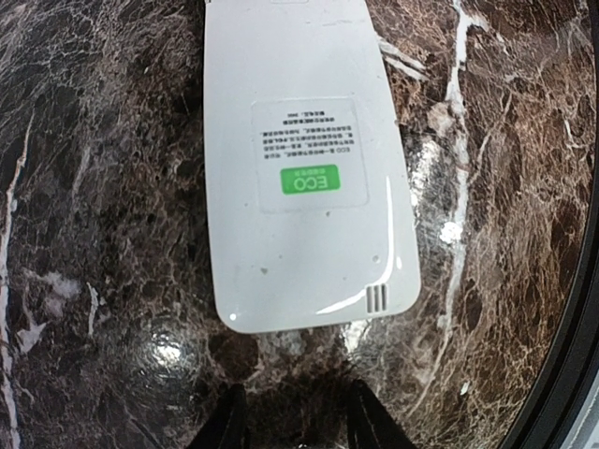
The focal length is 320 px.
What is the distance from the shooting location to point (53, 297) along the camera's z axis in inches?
3.59

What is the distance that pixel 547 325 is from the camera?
0.106m

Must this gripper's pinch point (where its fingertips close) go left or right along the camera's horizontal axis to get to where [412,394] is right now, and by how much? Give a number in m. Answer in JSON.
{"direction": "right", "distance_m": 0.041}

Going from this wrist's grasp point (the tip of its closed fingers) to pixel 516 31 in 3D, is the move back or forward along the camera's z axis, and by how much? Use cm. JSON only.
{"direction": "forward", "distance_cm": 2.2}

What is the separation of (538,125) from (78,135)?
0.625 feet

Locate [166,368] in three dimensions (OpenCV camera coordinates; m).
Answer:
(-0.041, 0.047, 0.094)

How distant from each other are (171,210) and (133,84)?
0.162ft

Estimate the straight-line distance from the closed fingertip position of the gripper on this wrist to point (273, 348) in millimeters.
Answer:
18

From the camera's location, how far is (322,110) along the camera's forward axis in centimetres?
8.4

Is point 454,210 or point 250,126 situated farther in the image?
point 454,210

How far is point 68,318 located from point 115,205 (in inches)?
1.76

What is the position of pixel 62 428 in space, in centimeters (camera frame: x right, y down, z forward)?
(-9.2, 8.2, 8.8)

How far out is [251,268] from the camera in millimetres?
80

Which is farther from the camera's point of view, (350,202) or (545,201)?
(545,201)

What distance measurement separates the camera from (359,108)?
85 mm

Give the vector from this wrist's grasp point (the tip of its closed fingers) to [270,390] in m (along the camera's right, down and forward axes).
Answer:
(-0.009, 0.000, 0.004)

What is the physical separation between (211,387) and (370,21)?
0.131 meters

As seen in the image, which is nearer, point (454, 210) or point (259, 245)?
point (259, 245)

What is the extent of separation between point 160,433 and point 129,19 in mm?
158

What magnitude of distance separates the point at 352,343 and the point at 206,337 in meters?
0.047

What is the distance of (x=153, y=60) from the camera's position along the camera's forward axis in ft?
0.324

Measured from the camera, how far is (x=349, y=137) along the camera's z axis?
3.32 inches

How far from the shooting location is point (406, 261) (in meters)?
0.084

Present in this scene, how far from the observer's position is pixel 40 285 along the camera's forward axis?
91 millimetres

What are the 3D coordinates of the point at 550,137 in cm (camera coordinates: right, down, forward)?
(12.1, -4.1, 11.2)
